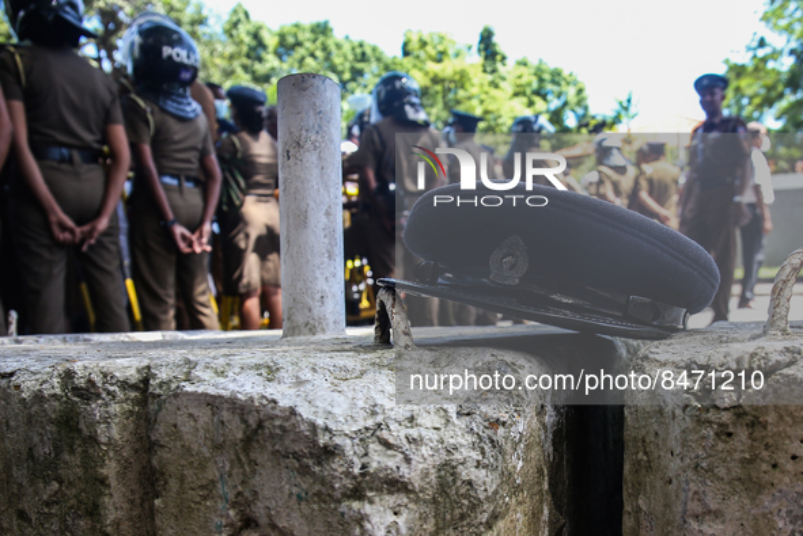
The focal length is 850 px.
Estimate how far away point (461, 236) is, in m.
1.553
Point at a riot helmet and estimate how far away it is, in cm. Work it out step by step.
Location: (162, 63)
Endpoints: (140, 15), (188, 118)
Size in the image = sqrt((188 - 140)^2 + (118 - 15)^2) = 114 px
Real size: about 36.0 cm
Depth = focal length * real size / size in the image = 850 * 36.0 / 114 = 268.4 cm
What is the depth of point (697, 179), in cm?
342.2
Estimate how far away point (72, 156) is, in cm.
235.4
